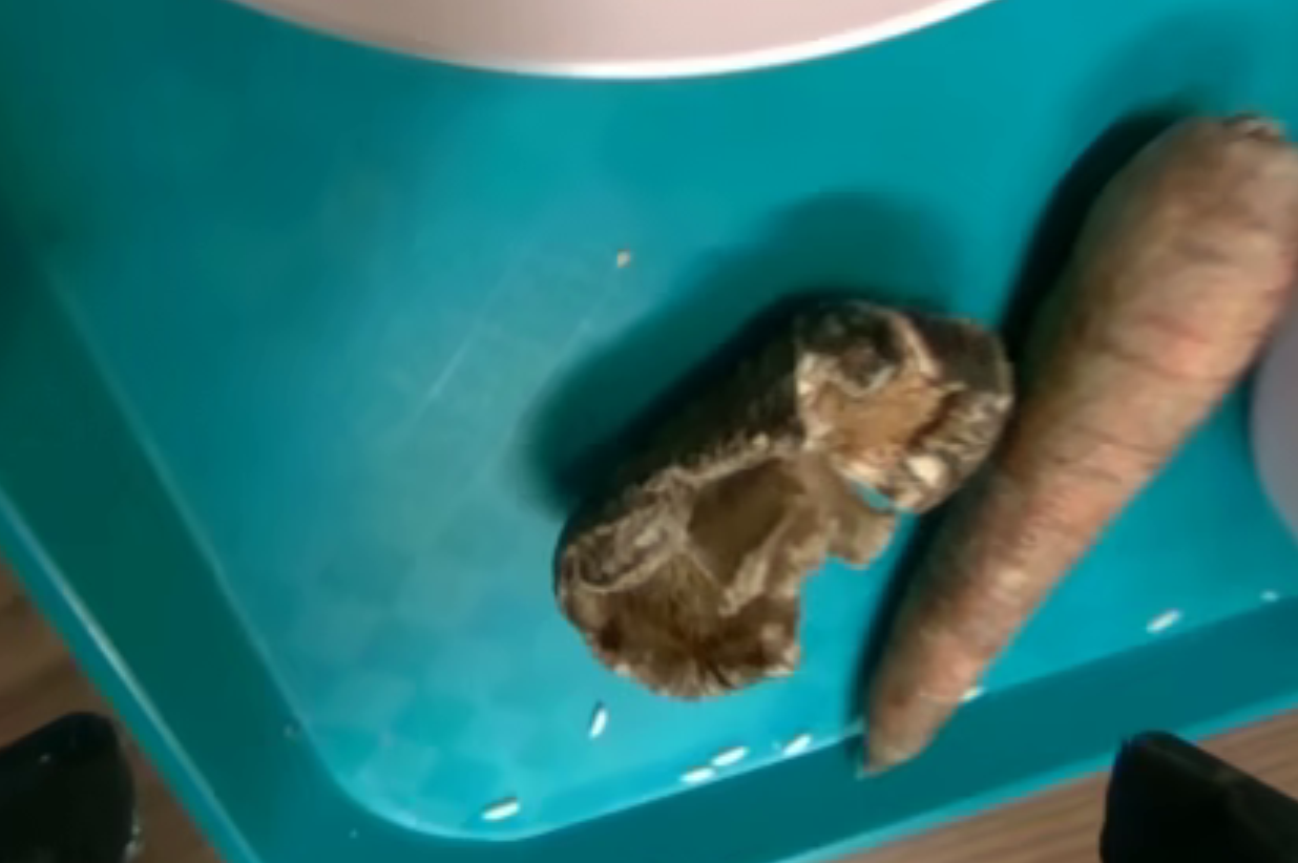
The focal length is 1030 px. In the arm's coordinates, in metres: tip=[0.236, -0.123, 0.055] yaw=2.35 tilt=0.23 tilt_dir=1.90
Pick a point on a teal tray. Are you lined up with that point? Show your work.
Teal tray: pixel (209, 247)
Where the gripper would land: (527, 422)
Gap right in the image ≈ -0.037 m
Gap up in the image ≈ 0.029 m
Image right, in the arm's axes = (cos(yaw), sin(yaw)) = (cos(2.35), sin(2.35)) = (-0.703, 0.711)
Image up, in the arm's axes = (-sin(yaw), cos(yaw)) = (-0.711, -0.703)
Move = gap right · image right + gap up · image up = -0.037 · (-0.703, 0.711) + 0.029 · (-0.711, -0.703) = (0.005, -0.047) m
Goal = tip + move = (0.236, -0.123) + (0.005, -0.047) = (0.241, -0.170) m
Length of the move = √(0.005² + (-0.047)²) = 0.047 m
Lined up (within 0.02 m)? 0.047 ≥ 0.02, so no
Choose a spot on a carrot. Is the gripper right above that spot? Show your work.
Carrot: pixel (1167, 300)
Where the gripper would land: (527, 422)
Gap right in the image ≈ 0.080 m
Gap up in the image ≈ 0.024 m
Image right, in the arm's axes = (cos(yaw), sin(yaw)) = (cos(2.35), sin(2.35)) = (-0.703, 0.711)
Image up, in the arm's axes = (-sin(yaw), cos(yaw)) = (-0.711, -0.703)
Move = gap right · image right + gap up · image up = 0.080 · (-0.703, 0.711) + 0.024 · (-0.711, -0.703) = (-0.073, 0.040) m
Goal = tip + move = (0.236, -0.123) + (-0.073, 0.040) = (0.163, -0.083) m
Length of the move = √((-0.073)² + 0.040²) = 0.083 m
Lined up (within 0.02 m)? 0.083 ≥ 0.02, so no
